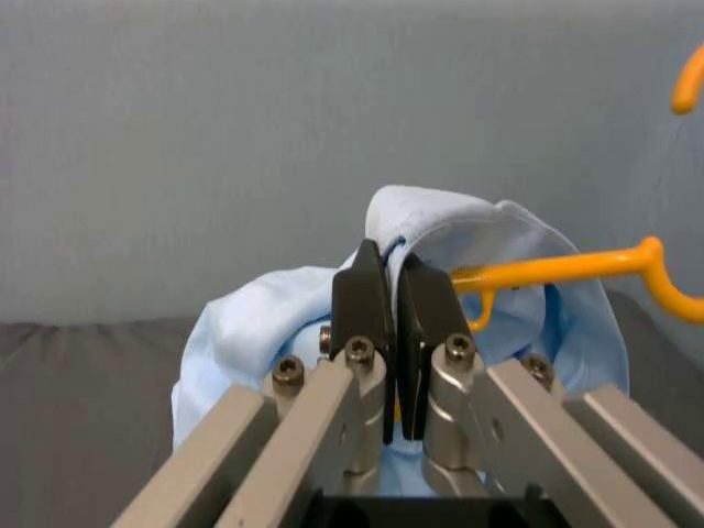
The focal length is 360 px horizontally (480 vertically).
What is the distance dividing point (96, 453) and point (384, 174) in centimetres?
44.4

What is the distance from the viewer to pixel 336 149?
47.8 centimetres

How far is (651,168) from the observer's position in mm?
558

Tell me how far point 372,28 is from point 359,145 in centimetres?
11.1

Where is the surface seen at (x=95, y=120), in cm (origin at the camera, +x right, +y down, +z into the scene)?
(-29.0, -12.4, 40.4)

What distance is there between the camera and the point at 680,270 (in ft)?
1.747

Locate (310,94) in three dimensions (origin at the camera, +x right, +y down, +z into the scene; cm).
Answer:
(-4.7, -15.7, 43.5)

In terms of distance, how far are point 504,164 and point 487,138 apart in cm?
5.0

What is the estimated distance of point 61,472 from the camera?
15.26 inches

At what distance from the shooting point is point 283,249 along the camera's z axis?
1.770 ft

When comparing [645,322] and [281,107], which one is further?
[645,322]

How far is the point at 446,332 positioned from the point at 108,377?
0.531 meters

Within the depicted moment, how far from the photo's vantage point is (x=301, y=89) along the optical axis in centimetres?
43.1

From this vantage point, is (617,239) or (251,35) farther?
(617,239)

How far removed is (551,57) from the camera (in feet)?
1.555

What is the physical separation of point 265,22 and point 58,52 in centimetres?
21.4

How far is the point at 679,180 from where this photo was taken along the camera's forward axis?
1.716ft

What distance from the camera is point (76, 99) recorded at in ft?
1.282

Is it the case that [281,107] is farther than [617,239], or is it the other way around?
[617,239]

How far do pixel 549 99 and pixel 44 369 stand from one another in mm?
755

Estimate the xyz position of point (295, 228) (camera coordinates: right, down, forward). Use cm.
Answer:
(-7.9, -4.1, 52.7)
